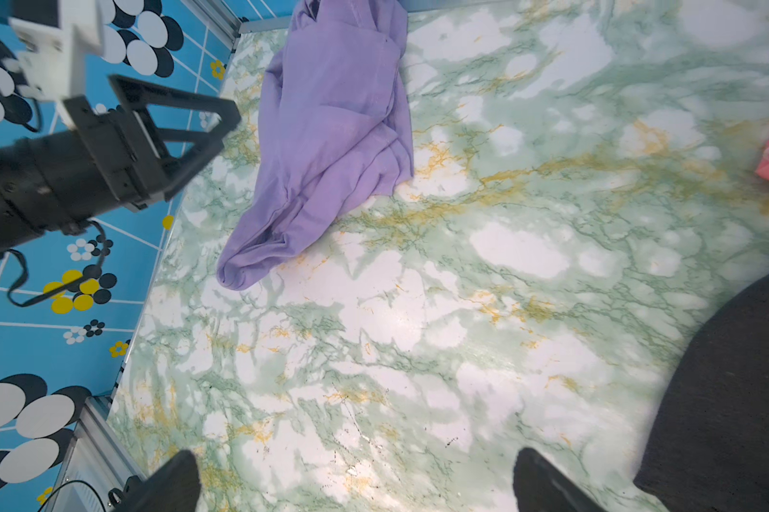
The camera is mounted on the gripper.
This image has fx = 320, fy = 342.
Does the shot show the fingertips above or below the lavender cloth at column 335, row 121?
below
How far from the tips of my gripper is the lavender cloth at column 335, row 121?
35 centimetres
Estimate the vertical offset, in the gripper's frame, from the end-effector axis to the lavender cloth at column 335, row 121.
7 centimetres up
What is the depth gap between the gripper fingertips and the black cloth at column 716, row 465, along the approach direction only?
7 centimetres
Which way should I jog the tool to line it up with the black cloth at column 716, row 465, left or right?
right
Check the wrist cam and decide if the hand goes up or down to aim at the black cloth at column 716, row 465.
down
